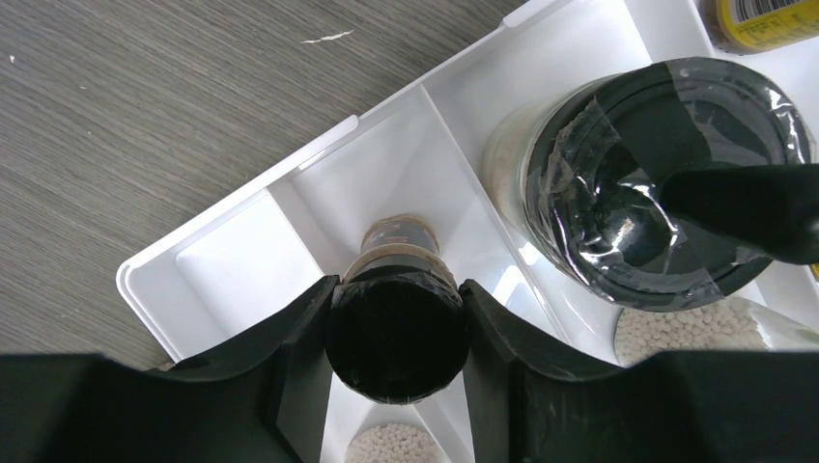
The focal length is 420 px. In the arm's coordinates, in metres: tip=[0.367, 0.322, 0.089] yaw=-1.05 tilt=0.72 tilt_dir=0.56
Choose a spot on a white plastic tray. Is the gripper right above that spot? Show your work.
White plastic tray: at (390, 164)
Spot straight below the gripper: (395, 287)
Gap right in the image: about -0.006 m
Gap up in the image: about 0.045 m
Image right, in the arm's axes = (cos(yaw), sin(yaw)) = (cos(-1.05), sin(-1.05)) = (0.498, -0.867)
Image up, in the arm's axes = (-sin(yaw), cos(yaw)) = (0.867, 0.498)
Move = gap right * image right + gap up * image up = -0.006 * (0.498, -0.867) + 0.045 * (0.867, 0.498) = (0.036, 0.028) m
Target = tip + move = (0.367, 0.322) + (0.036, 0.028) = (0.403, 0.350) m
Distance to move = sqrt(0.036^2 + 0.028^2) = 0.046 m
Lined up (within 0.02 m)? 0.046 >= 0.02, so no
